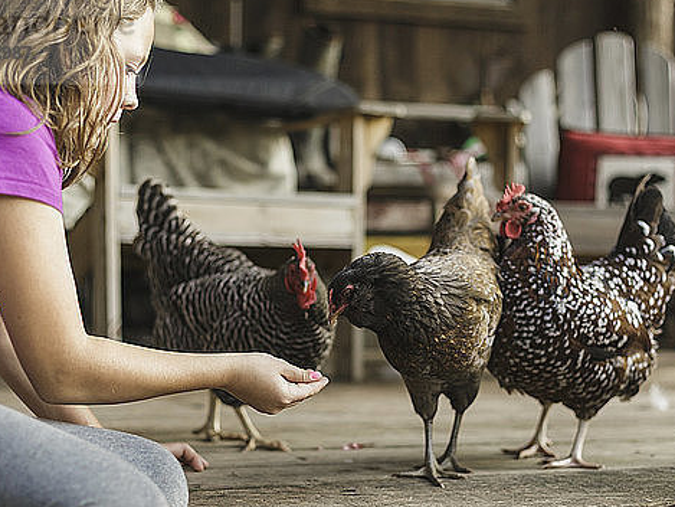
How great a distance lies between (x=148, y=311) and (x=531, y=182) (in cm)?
159

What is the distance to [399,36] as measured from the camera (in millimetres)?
5237

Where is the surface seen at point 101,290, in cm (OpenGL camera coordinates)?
(-64, -10, -268)

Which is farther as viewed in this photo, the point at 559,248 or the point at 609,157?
the point at 609,157

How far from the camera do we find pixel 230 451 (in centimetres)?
191

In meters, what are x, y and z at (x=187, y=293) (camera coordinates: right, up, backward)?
(-0.31, -0.08, -2.03)

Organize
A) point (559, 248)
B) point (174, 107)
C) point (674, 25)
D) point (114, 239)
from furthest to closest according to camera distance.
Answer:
1. point (674, 25)
2. point (174, 107)
3. point (114, 239)
4. point (559, 248)

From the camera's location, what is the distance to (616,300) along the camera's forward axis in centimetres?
177

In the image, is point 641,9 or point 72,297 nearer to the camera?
point 72,297

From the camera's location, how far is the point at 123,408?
8.24 ft

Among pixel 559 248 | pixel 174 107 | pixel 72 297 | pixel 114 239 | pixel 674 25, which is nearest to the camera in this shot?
pixel 72 297

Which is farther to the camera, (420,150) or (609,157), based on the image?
(420,150)

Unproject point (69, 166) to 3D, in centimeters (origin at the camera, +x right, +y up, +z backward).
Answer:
(-32, 10, -117)

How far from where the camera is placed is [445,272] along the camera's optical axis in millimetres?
1572

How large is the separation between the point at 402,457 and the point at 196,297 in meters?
0.53

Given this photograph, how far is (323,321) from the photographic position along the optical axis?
186 cm

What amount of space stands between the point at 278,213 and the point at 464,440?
1.06 m

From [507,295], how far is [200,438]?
760 mm

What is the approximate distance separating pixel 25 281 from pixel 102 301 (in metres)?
1.69

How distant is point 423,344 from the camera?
1.52 meters

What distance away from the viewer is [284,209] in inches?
114

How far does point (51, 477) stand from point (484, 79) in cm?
463

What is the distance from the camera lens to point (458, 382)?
1.61 m
